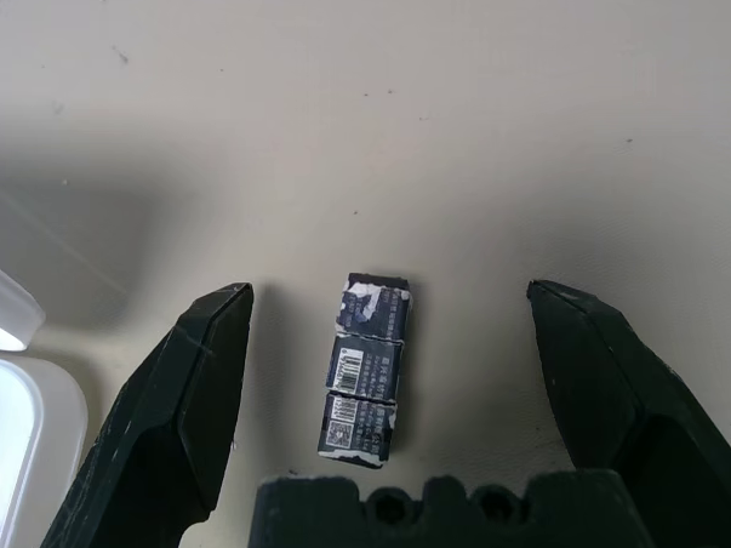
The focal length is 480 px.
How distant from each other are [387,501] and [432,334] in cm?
6.6

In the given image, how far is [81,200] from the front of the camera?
0.142m

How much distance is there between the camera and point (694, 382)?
0.377ft

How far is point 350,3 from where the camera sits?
0.150 metres

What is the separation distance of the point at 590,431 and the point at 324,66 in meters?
0.121

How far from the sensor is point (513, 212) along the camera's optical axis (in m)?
0.129

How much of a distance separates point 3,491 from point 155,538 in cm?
7.1

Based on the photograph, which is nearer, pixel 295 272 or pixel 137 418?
pixel 137 418

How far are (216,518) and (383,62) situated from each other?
13.4cm

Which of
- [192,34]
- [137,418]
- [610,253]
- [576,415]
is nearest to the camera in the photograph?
[137,418]

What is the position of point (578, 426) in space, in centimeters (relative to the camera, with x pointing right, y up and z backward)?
(4.3, -3.0, -9.6)

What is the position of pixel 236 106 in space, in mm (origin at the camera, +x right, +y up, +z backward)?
(-39, 52, -145)

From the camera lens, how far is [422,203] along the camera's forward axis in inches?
5.18

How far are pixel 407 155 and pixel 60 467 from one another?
122 mm

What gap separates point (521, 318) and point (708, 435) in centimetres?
5.3

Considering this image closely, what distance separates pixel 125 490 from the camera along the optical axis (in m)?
0.067

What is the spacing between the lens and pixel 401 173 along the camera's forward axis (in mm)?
134

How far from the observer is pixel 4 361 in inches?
4.88

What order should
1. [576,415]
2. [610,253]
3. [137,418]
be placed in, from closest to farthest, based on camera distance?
[137,418]
[576,415]
[610,253]

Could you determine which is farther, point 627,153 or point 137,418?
point 627,153

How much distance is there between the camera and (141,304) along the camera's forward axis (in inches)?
5.20

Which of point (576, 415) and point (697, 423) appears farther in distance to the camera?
point (576, 415)

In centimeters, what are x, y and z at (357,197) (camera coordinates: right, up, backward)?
(-0.2, 2.2, -13.4)
